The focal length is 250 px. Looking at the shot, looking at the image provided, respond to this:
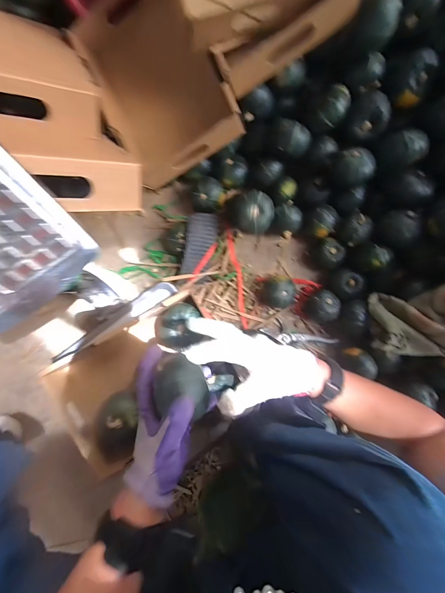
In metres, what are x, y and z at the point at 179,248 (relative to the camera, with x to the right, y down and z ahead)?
(-0.093, -0.105, 0.547)

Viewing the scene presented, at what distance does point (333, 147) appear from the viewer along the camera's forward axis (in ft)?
1.689

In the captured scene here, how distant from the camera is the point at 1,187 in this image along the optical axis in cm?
23.0

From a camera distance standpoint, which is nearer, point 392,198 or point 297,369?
point 297,369

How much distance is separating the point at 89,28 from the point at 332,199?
1.851 ft

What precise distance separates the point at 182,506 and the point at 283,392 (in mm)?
479

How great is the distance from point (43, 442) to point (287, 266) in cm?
69.4

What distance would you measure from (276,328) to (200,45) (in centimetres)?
53.7

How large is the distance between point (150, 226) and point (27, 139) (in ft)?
0.864

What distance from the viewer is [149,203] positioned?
60.2cm

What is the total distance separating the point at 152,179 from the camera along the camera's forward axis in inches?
20.71

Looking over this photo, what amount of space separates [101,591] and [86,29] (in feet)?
2.672

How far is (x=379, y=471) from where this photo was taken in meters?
0.205

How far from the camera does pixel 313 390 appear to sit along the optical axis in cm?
33.2

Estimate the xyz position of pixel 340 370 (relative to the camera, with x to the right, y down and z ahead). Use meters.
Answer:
(0.159, 0.100, 0.342)

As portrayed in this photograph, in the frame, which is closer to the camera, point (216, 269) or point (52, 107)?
point (52, 107)

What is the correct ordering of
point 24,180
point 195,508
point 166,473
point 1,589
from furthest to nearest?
point 195,508 > point 1,589 > point 166,473 > point 24,180

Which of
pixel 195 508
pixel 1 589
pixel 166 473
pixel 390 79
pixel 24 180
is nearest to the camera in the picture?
pixel 24 180

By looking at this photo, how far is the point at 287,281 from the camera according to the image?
55.5 cm

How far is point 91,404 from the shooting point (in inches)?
22.02

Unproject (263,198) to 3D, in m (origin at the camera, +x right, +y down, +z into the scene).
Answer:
(0.082, -0.194, 0.499)

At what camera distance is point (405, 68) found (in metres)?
0.444
